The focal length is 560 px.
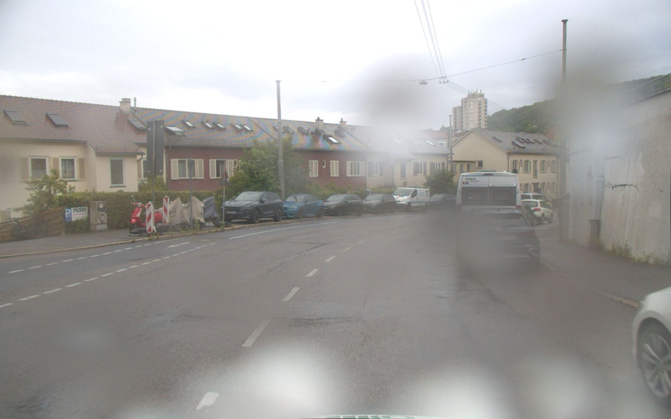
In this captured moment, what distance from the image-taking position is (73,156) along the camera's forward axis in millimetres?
35800

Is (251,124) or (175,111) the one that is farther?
(251,124)

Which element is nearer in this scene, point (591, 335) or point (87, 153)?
point (591, 335)

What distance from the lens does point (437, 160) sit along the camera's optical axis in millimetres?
66622

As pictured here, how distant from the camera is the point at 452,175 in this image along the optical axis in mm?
59159

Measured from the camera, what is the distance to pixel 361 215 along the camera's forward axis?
4067 centimetres

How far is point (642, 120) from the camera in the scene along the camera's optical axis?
14859mm

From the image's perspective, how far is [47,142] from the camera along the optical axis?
3405 centimetres

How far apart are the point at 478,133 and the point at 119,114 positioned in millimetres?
45212

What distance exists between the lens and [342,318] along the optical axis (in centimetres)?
776

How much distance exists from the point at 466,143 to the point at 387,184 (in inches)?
702

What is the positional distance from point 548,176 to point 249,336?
76.0 meters

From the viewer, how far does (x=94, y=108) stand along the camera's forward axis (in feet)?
135

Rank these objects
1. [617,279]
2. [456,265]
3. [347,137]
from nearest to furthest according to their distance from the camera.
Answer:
[617,279] → [456,265] → [347,137]

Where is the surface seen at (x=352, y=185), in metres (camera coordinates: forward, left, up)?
(47.49, -0.98, 1.66)

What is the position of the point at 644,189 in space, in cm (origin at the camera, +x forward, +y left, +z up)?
(1416, -763, 39)

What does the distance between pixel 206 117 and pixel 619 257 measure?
39448 millimetres

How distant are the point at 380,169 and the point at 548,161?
2928 centimetres

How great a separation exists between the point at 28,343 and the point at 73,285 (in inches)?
171

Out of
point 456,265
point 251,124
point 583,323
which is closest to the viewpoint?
point 583,323

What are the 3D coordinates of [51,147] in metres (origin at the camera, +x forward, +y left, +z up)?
(34.70, 17.82, 3.46)

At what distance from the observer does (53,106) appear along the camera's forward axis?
125 ft
